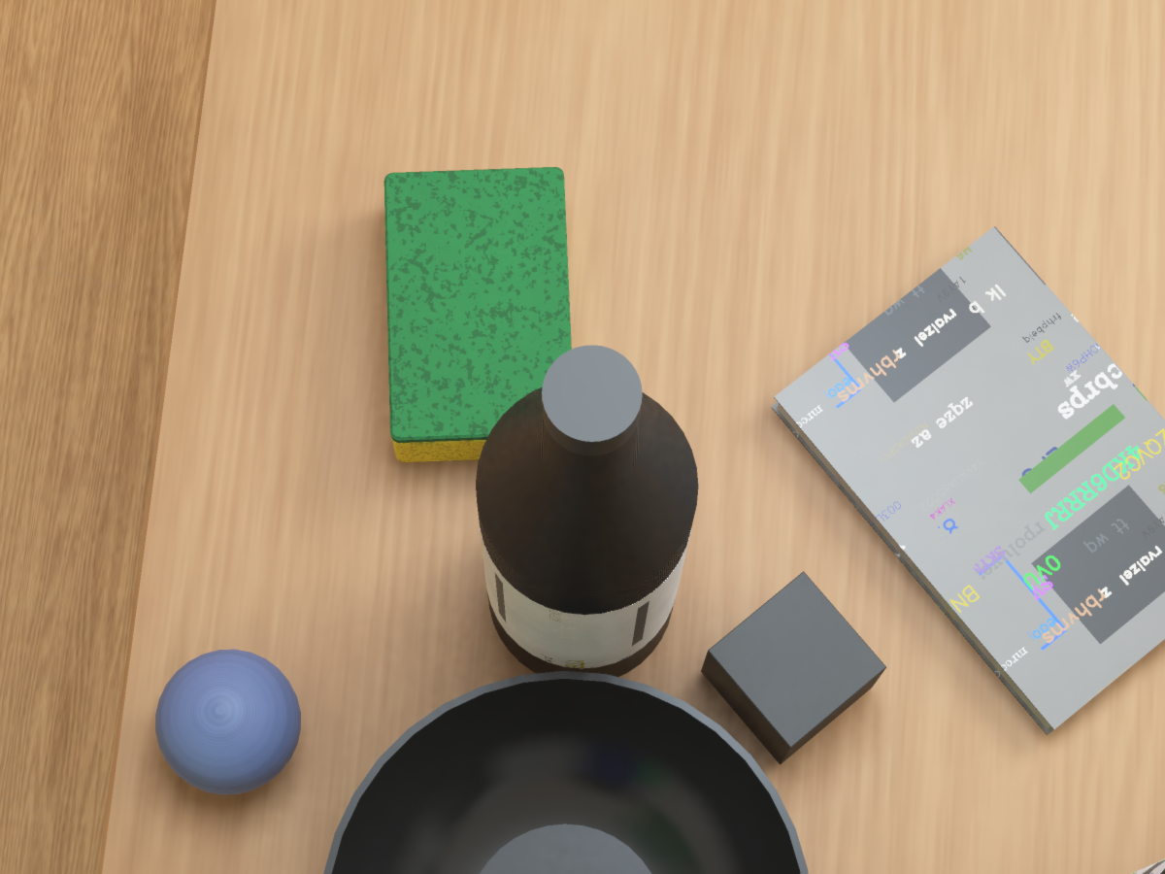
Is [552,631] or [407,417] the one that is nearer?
[552,631]

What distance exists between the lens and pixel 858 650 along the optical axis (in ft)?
3.344

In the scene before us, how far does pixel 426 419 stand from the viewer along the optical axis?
1.052 metres

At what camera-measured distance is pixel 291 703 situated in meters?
1.022

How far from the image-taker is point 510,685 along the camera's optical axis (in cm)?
101.4

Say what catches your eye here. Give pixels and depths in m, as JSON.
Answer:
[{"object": "bottle", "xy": [584, 518], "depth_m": 0.851}, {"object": "ball", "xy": [228, 722], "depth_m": 1.002}]

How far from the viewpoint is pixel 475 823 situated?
1043 millimetres

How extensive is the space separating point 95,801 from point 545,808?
0.675m

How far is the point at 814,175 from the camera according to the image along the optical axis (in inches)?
44.16

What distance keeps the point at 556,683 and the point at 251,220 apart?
24.7cm

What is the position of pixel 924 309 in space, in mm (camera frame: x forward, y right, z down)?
(1090, 142, -53)

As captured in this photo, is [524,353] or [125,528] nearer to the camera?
[524,353]

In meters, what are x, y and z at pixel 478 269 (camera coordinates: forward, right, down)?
(1.068, -0.042, -0.068)

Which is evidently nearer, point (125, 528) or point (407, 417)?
point (407, 417)

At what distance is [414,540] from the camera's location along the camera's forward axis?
1.079 meters

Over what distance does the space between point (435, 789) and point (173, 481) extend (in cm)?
17.2

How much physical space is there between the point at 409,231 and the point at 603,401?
1.013 feet

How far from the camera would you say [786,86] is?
1.132m
